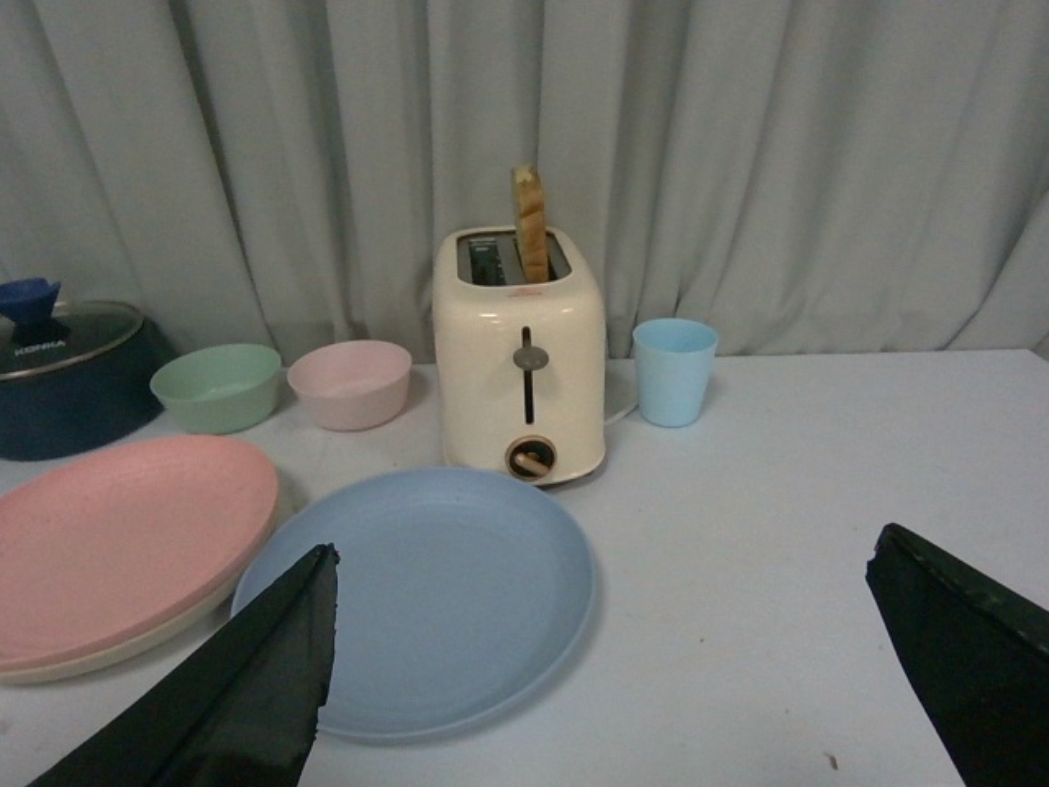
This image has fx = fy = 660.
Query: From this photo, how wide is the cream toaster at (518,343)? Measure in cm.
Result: Approximately 12.7 cm.
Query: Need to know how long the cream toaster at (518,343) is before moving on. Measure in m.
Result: around 0.181 m
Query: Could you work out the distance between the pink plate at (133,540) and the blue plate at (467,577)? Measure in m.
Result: They're about 0.257 m apart.
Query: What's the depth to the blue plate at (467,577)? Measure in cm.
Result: It's 44.9 cm away.
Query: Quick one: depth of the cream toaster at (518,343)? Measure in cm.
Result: It's roughly 46.2 cm from the lens.
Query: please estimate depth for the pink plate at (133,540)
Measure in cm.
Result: It's 48.5 cm away.
